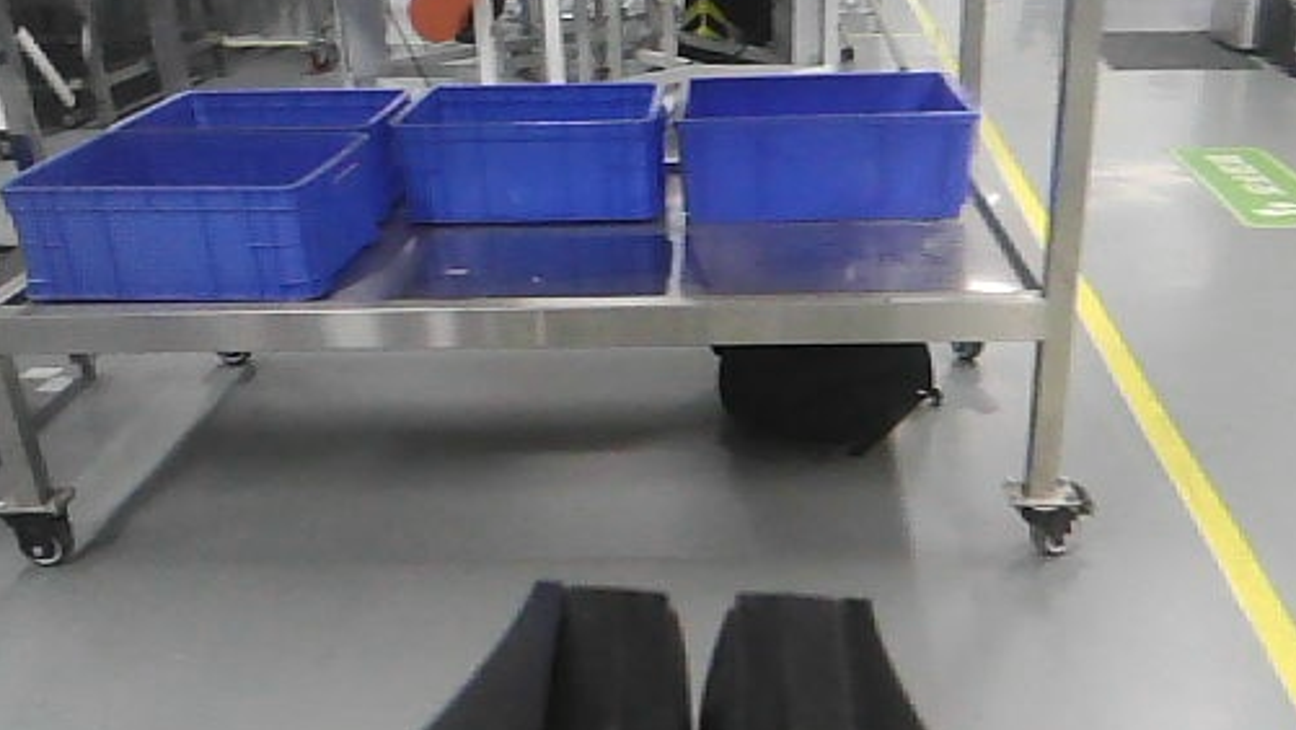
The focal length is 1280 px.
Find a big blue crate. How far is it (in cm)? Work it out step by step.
Location: (852, 143)
Opposite edges: (681, 150), (971, 144)
Size in the image = sqrt((971 - 681)^2 + (150 - 144)^2) = 290 px
True size ≈ 43.5 cm
Distance from the camera = focal length * true size / size in the image = 1280 * 43.5 / 290 = 192.0 cm
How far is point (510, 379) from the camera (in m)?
2.452
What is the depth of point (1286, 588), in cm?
175.5
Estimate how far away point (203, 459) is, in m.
2.214
